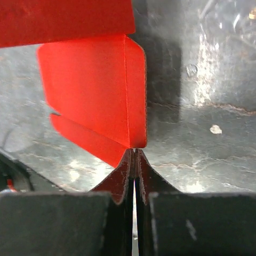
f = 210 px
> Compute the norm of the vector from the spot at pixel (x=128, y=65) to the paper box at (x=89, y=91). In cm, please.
5.4 cm.
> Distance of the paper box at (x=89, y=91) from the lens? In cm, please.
17.8 cm.
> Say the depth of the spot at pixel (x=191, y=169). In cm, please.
15.4 cm.
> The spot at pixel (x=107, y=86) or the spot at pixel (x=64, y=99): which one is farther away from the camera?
The spot at pixel (x=64, y=99).
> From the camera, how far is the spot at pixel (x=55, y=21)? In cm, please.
9.6 cm.
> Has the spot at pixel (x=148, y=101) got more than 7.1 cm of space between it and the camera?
Yep.
